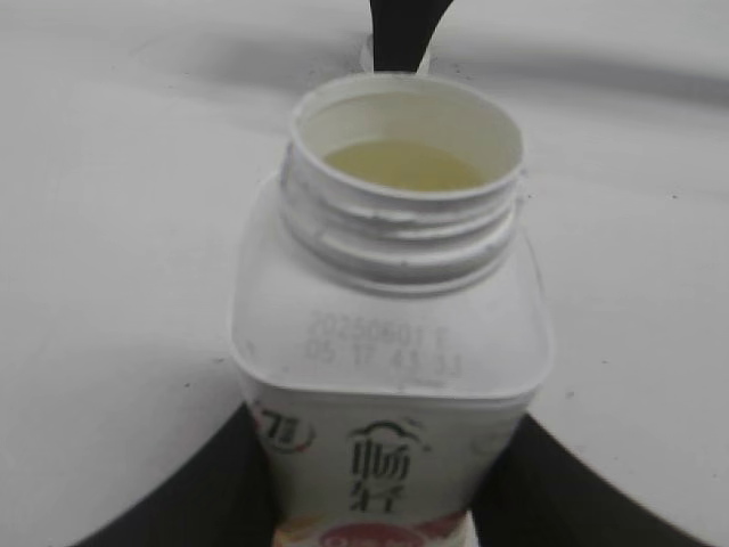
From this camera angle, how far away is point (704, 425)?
0.558ft

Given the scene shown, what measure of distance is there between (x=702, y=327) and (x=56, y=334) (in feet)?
0.710

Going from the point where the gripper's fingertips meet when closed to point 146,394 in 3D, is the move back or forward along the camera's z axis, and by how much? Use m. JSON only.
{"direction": "forward", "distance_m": 0.045}

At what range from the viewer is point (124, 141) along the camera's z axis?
26.8cm

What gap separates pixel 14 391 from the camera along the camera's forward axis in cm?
16.3

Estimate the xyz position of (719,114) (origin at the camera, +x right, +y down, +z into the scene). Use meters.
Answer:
(0.194, -0.077, 0.310)

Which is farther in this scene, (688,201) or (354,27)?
(354,27)

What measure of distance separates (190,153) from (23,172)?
0.069m

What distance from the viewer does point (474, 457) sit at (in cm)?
8.8

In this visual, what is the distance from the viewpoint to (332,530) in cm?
10.1

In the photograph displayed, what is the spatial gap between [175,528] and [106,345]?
4.80 inches

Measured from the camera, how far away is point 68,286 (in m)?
0.194

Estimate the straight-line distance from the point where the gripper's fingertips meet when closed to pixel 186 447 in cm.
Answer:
6.4

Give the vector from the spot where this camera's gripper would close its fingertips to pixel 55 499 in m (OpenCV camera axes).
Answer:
(-0.080, 0.026, 0.021)

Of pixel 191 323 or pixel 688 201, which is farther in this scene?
pixel 688 201

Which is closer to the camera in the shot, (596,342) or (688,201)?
(596,342)

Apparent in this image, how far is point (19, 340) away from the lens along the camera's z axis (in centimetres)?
17.6

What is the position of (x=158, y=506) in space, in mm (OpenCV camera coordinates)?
(-27, 33, 75)

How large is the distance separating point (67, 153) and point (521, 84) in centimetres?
24.2

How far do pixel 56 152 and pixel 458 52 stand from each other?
0.239m

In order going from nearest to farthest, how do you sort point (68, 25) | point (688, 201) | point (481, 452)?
point (481, 452), point (688, 201), point (68, 25)

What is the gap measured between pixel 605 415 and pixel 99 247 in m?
0.183

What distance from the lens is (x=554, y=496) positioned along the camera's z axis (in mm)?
76

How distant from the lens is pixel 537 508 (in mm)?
76

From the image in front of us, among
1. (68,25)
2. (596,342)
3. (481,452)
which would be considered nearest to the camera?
(481,452)

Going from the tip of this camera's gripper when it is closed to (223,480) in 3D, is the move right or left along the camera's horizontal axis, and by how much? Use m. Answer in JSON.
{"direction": "left", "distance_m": 0.023}

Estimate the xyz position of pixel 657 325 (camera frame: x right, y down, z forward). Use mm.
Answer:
(103, 25, 198)
